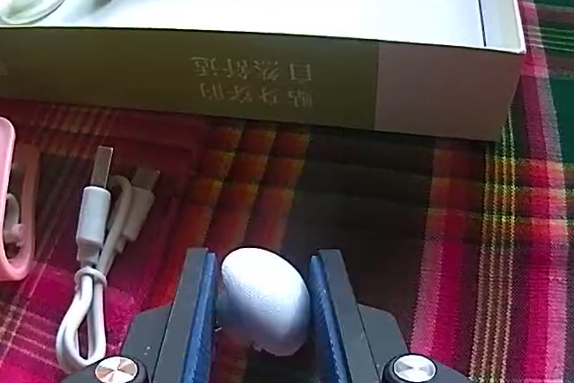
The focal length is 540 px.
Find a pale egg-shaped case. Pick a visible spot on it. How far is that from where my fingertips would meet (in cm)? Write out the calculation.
Where the fingertips would meet: at (262, 278), depth ≈ 12.9 cm
Pale egg-shaped case: at (267, 303), depth ≈ 10.8 cm
Ahead = object depth - fingertip depth = 10.8 - 12.9 = -2.1 cm
Right of the fingertips ≈ 0.1 cm
Down from the fingertips ≈ -0.1 cm
Straight-line distance = sqrt(ahead^2 + right^2 + down^2) = sqrt((-2.1)^2 + 0.1^2 + (-0.1)^2) = 2.1 cm
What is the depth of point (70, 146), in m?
0.170
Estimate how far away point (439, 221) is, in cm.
13.6
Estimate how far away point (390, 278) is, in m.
0.129
